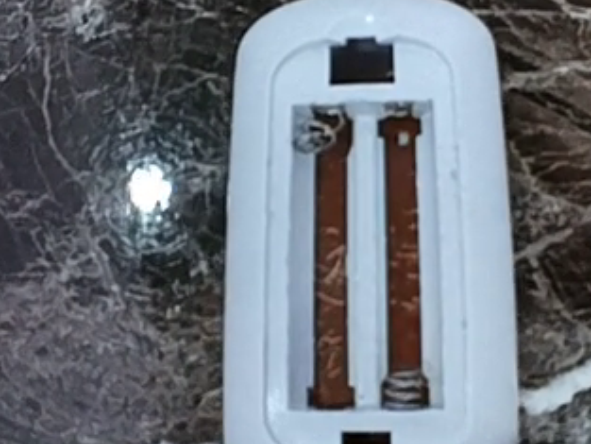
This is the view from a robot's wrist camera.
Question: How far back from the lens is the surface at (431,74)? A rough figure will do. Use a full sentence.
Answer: The depth of the surface at (431,74) is 10 centimetres.

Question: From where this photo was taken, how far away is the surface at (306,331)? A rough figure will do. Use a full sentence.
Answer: Looking through the camera, the surface at (306,331) is about 9 centimetres away.

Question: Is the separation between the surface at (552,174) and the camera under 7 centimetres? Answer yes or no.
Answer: No

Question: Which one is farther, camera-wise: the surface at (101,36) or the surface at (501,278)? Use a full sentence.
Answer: Of the surface at (101,36) and the surface at (501,278), the more remote from the camera is the surface at (101,36).

